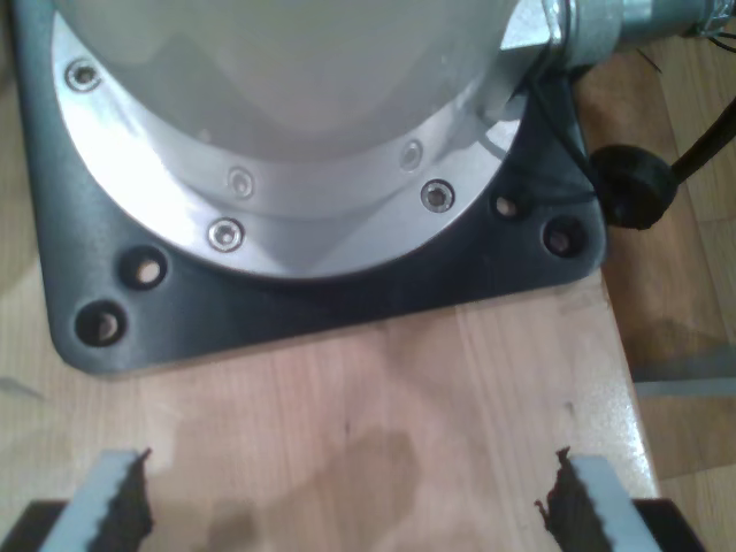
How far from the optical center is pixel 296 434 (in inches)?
7.17

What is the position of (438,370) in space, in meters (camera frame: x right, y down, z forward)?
(0.019, 0.024, 0.188)

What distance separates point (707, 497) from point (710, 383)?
1.630ft

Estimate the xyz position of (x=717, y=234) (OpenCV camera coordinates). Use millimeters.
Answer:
(490, -67, 997)

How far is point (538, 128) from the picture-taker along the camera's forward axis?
18.0 centimetres

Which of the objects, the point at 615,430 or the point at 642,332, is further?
the point at 642,332

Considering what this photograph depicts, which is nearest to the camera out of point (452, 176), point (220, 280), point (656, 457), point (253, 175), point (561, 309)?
point (253, 175)

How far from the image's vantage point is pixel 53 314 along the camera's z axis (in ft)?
0.58

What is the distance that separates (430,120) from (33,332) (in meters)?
0.13

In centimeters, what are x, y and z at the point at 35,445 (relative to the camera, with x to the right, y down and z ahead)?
(-8.3, 4.1, 17.6)

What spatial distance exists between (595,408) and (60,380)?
0.14 m

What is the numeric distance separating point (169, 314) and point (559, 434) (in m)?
0.11

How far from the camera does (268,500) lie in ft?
0.59

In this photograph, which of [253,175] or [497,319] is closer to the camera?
[253,175]

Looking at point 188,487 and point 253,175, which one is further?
point 188,487

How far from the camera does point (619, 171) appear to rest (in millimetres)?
196

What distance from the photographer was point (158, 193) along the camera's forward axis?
0.17m

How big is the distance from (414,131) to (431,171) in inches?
1.12

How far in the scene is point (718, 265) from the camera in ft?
3.25

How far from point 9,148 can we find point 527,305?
14.4cm

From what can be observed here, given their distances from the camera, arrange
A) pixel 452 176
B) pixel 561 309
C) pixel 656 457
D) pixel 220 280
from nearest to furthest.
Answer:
pixel 452 176 < pixel 220 280 < pixel 561 309 < pixel 656 457

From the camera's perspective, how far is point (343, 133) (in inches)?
3.79

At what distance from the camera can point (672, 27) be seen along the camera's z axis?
6.14 inches
